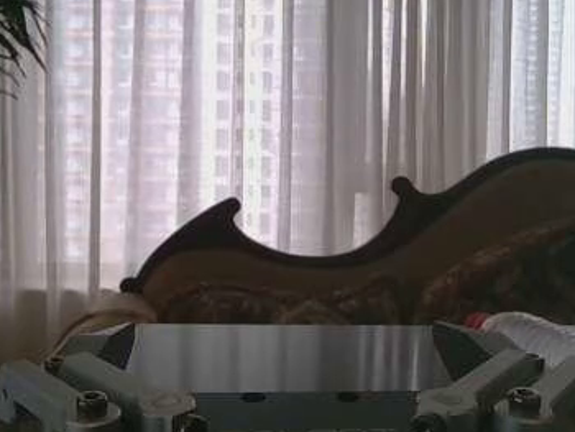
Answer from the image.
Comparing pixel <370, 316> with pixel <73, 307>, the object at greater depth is pixel <73, 307>.
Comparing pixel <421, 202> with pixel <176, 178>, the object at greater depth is pixel <176, 178>.
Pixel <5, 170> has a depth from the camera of 2.6m.
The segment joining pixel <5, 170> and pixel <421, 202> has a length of 1.6m.
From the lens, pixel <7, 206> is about 2.6m away.
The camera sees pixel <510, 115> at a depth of 2.8m.
